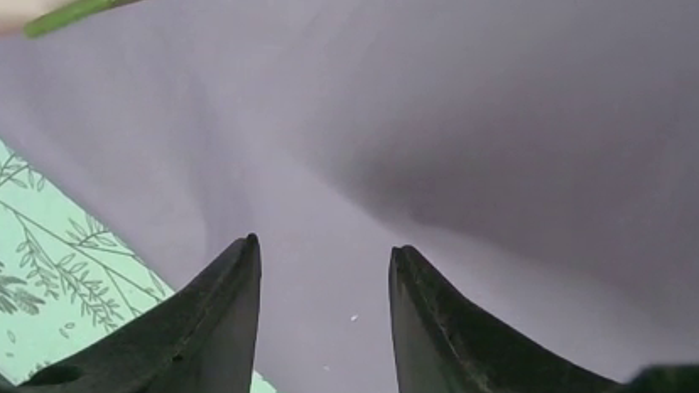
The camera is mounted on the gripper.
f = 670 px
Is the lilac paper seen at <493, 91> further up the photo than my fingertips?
Yes.

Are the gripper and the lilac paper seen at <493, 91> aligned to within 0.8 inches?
No

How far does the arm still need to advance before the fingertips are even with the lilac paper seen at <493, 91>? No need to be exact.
Looks like 3 centimetres.

